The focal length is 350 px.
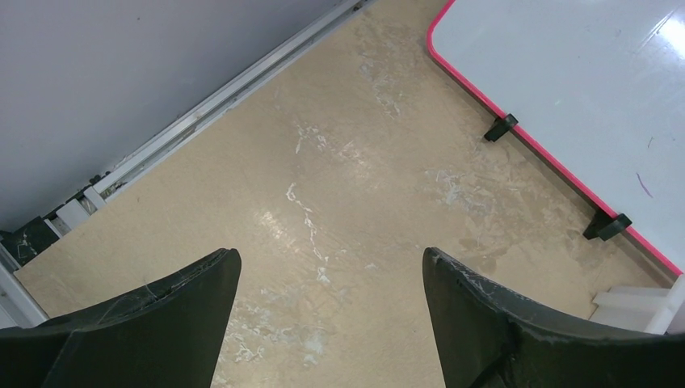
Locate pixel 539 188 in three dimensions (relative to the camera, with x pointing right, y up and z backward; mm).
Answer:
(212, 10, -382)

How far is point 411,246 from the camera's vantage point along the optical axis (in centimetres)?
35.3

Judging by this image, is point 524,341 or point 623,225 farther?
point 623,225

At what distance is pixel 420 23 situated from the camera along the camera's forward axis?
40.9 centimetres

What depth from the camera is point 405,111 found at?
38.3cm

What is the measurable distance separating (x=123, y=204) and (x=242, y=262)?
0.413 ft

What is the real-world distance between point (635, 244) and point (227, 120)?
0.462m

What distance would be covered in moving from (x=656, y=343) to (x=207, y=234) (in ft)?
1.111

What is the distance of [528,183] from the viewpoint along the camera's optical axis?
15.05 inches

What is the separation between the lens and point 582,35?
317 millimetres

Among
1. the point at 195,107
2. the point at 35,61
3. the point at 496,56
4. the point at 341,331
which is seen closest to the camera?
the point at 35,61

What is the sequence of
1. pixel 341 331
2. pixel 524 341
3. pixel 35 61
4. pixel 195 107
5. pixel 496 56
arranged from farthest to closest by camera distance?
1. pixel 195 107
2. pixel 496 56
3. pixel 341 331
4. pixel 35 61
5. pixel 524 341

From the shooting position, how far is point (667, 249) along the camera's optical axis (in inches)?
13.37

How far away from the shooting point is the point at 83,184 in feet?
1.159

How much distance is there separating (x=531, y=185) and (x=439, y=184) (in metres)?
0.106

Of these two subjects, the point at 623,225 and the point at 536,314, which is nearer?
the point at 536,314

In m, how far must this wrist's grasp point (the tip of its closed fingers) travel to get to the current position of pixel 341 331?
0.206

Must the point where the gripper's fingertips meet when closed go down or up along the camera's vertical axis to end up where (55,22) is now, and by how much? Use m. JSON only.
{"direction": "up", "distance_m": 0.141}

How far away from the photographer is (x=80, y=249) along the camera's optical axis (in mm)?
317

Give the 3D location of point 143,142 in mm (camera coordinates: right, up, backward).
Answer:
(-223, 60, -376)

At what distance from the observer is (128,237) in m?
0.323

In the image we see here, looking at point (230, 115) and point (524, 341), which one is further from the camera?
point (230, 115)

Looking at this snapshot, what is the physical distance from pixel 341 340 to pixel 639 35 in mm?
381

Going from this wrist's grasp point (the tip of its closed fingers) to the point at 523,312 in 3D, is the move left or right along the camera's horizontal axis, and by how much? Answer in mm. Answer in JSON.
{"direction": "right", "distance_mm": 48}

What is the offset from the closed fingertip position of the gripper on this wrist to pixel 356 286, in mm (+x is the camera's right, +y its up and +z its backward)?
(16, -62, -190)

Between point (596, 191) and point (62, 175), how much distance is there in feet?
1.736

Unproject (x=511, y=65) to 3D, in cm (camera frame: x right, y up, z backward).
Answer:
(16.6, 13.4, -35.0)
